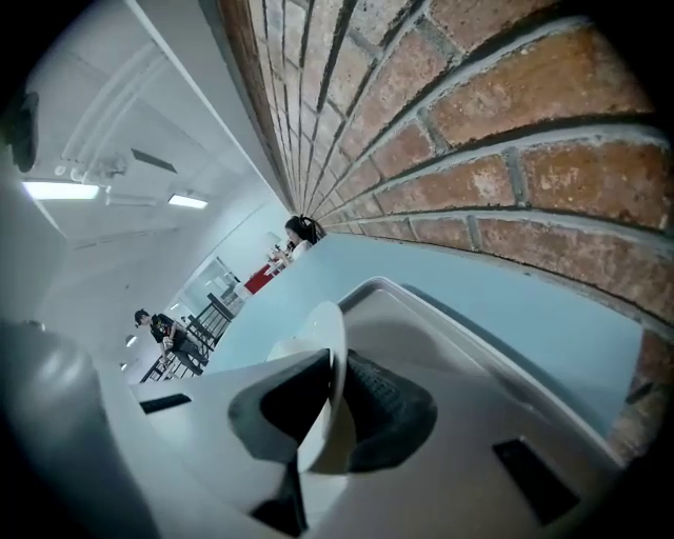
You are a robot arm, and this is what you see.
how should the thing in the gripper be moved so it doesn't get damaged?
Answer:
keep a steady grip on its rim and lift it slowly, without knocking it against the tray or the wall.
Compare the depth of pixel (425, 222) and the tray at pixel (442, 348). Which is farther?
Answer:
Pixel (425, 222)
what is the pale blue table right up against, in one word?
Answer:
wall
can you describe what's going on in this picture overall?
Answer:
a gripper with dark fingers is pinching a pale, round-edged dish by its rim over a grey tray on a light blue table. a brick wall runs along the right side, and a couple of people are in the background. the room is bright, with a white ceiling and strip lights.
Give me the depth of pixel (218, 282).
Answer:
369.4 cm
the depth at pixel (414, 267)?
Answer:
22.3 cm
